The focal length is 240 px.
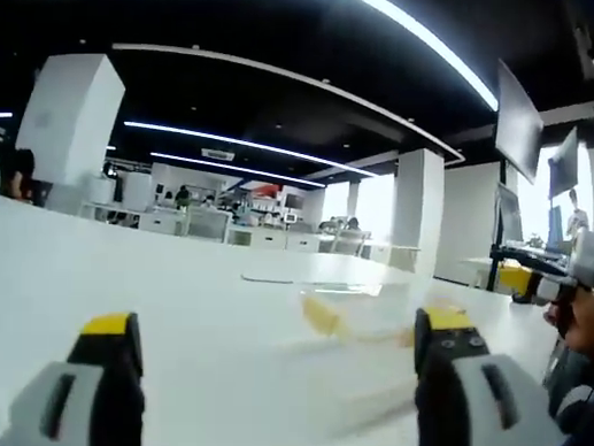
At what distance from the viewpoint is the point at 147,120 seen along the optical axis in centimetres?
394.6

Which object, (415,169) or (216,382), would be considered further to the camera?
(415,169)

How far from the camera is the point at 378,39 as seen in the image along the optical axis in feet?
6.309

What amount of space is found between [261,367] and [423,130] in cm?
445.6

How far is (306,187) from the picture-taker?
5785 mm

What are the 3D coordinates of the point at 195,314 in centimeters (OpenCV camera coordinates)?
(-14.2, 13.5, 31.0)

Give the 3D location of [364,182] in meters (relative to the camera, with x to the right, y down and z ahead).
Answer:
(1.760, -1.023, 6.014)

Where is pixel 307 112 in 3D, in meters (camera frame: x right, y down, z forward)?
(0.198, -1.824, 3.710)

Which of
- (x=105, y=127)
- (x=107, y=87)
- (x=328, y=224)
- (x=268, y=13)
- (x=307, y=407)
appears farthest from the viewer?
(x=328, y=224)

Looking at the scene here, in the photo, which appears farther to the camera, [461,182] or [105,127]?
[461,182]

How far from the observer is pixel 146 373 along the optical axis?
15.2 cm

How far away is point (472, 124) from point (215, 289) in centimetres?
449.3

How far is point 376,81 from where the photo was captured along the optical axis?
2.671 meters

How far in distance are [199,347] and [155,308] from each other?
112 millimetres

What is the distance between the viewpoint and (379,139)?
4.399 m

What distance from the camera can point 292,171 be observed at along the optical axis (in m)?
5.675

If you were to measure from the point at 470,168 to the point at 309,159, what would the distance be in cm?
375.9

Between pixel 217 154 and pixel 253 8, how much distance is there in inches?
147.95

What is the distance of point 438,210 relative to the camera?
439.1 centimetres

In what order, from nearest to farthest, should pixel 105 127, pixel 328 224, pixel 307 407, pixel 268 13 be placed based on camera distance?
pixel 307 407, pixel 268 13, pixel 105 127, pixel 328 224

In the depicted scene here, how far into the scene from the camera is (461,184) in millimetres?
4343

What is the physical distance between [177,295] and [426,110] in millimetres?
3986

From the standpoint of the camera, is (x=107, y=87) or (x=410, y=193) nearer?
(x=107, y=87)
